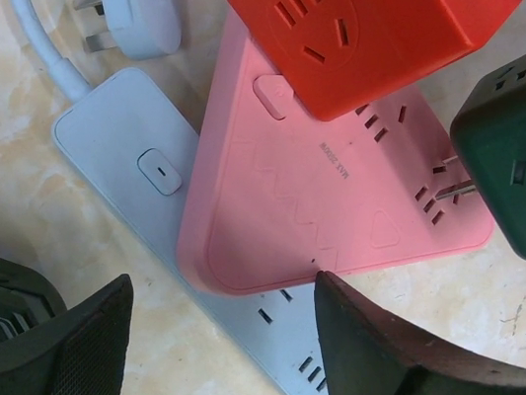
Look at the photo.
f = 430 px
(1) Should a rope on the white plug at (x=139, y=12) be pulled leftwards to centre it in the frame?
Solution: no
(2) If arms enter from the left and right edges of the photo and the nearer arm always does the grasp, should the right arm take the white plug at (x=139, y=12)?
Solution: no
